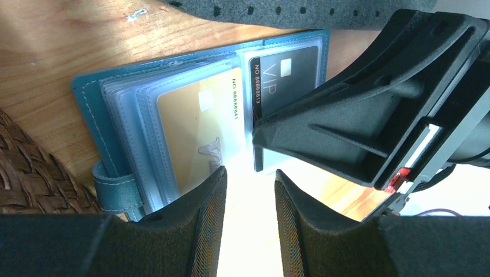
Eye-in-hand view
end effector to the thin credit card seen at column 199, row 108 axial (mm):
17
the thin credit card seen at column 199, row 108 offset from gripper (L/R) (mm):
26 to the left
